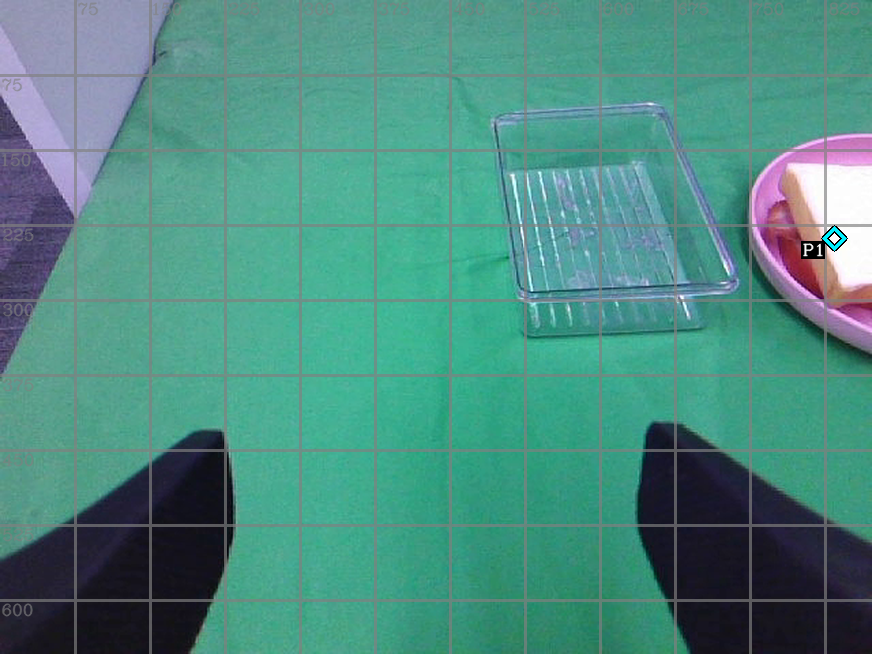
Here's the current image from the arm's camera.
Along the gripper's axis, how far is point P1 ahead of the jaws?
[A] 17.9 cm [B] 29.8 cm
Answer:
[B] 29.8 cm
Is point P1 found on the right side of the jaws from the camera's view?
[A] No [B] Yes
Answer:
[B] Yes
